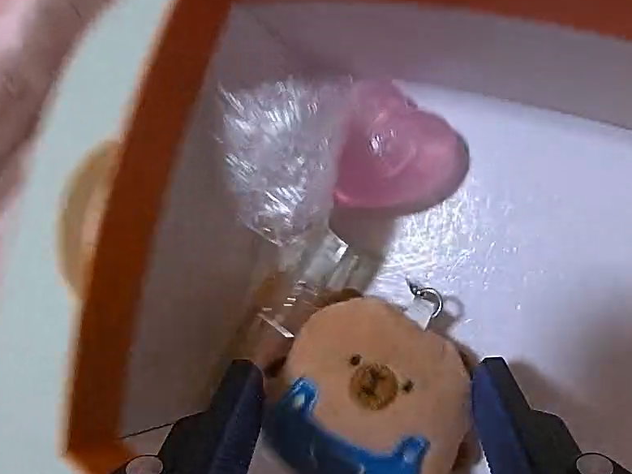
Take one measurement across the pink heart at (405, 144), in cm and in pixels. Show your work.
Real span: about 3.0 cm
Endpoints: (397, 209), (412, 101)
Span in the image = sqrt((412 - 397)^2 + (209 - 101)^2) = 109 px
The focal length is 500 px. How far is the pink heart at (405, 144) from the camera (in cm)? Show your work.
Distance from the camera = focal length * real span / span in the image = 500 * 3.0 / 109 = 13.8 cm
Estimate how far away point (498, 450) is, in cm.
9.3
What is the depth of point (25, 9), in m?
0.255
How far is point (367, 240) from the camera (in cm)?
14.3
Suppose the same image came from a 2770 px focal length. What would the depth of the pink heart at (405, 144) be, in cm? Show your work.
Distance from the camera = focal length * real span / span in the image = 2770 * 3.0 / 109 = 76.2 cm
